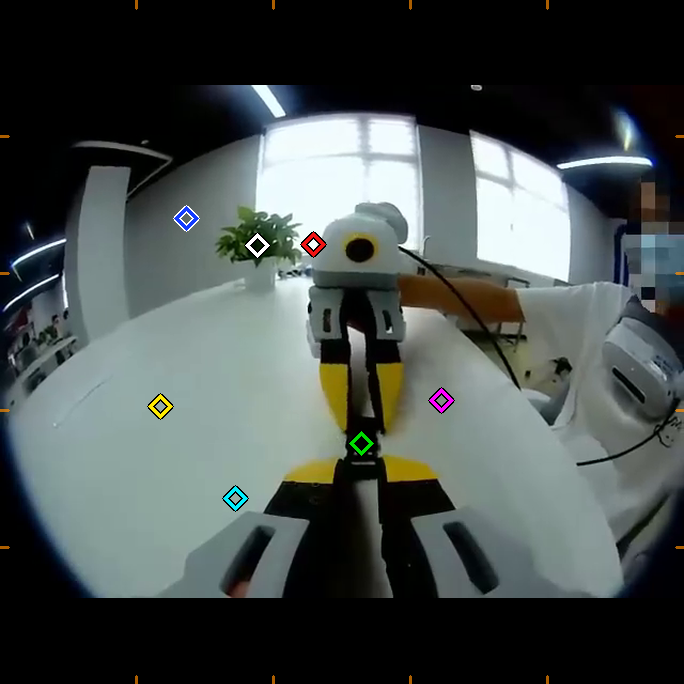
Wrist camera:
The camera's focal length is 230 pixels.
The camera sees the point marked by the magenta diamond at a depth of 18.1 cm.
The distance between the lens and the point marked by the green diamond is 13.7 cm.
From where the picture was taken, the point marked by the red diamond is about 211.1 cm away.
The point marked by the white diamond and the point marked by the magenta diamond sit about 84.2 cm from each other.
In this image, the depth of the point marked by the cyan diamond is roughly 9.8 cm.
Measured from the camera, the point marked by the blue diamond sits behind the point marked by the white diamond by 107.0 cm.
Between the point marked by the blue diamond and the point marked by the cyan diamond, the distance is 312.3 cm.
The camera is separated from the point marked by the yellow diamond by 16.4 cm.
